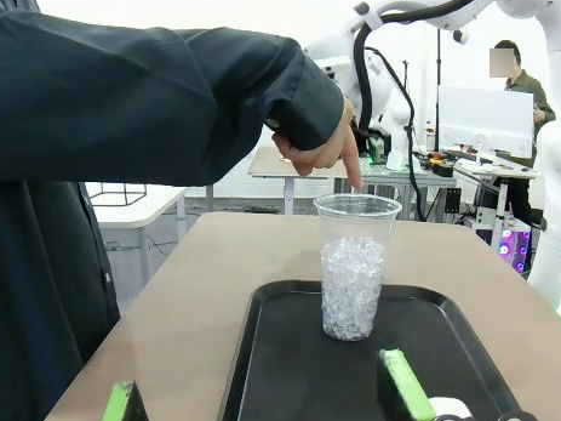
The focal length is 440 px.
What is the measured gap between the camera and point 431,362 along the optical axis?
42.3 cm

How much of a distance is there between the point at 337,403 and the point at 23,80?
35.7cm

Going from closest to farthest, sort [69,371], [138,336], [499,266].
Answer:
1. [69,371]
2. [138,336]
3. [499,266]

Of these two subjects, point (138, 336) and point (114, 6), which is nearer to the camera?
point (138, 336)

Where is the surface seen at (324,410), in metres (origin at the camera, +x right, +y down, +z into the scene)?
(0.040, 0.172, 0.351)

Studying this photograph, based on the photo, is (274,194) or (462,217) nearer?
(462,217)

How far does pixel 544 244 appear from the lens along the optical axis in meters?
0.773

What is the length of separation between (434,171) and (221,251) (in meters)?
1.991

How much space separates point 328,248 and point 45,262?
28.2 centimetres

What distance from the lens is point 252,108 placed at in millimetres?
343

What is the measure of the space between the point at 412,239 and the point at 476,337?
0.385 m

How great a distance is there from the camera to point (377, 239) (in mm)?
426

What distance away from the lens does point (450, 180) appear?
2273 millimetres

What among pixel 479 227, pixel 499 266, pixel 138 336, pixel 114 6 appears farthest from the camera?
pixel 114 6

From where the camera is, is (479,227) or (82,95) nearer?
(82,95)

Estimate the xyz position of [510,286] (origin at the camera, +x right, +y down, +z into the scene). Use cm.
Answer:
(36.3, 11.3, 61.6)

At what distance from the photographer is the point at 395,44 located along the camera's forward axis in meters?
3.499

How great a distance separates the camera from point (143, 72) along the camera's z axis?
0.945 feet

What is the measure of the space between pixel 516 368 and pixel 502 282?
0.247 m

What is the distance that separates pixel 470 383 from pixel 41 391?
17.10 inches

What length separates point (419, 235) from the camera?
0.836 meters

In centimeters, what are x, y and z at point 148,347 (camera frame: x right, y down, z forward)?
(-14.0, 14.6, 43.7)

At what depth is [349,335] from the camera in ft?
1.504
